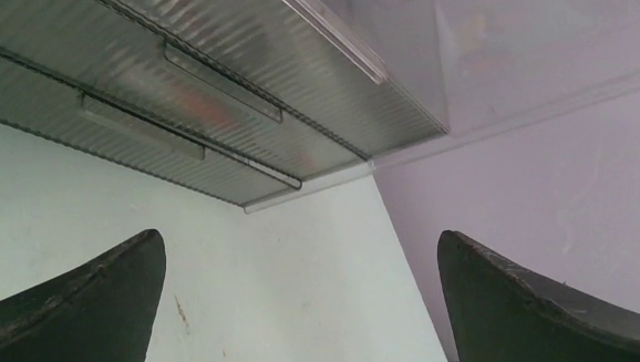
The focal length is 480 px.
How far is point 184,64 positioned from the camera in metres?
0.185

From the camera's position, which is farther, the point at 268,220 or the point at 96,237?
the point at 268,220

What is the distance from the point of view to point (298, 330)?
0.359 meters

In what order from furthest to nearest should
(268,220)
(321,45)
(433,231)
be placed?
(433,231) → (268,220) → (321,45)

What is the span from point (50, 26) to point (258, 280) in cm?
22.1

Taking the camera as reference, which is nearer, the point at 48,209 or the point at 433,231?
the point at 48,209

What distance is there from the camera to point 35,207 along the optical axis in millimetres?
220

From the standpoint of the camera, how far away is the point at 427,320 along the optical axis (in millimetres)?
564

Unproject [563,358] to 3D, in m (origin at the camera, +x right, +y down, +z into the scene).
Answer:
(0.040, 0.029, 0.078)

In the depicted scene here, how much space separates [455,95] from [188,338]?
0.690ft

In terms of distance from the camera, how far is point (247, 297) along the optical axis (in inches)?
12.73

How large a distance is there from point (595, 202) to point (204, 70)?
46.2 centimetres

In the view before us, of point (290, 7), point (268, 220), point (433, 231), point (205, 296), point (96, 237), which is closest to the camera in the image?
point (290, 7)

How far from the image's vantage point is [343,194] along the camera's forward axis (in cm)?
47.7

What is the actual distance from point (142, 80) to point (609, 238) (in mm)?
503

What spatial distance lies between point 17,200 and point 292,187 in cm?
15.7

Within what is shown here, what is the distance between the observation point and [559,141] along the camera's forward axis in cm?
50.1

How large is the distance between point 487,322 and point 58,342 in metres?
0.090

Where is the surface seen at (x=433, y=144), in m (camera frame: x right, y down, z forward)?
(0.063, -0.020, 0.269)

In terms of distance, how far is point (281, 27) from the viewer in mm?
174

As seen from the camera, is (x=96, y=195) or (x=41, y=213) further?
(x=96, y=195)

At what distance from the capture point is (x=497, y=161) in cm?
53.3

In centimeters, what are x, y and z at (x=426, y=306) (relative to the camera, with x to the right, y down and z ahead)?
(13.1, 15.5, 59.0)
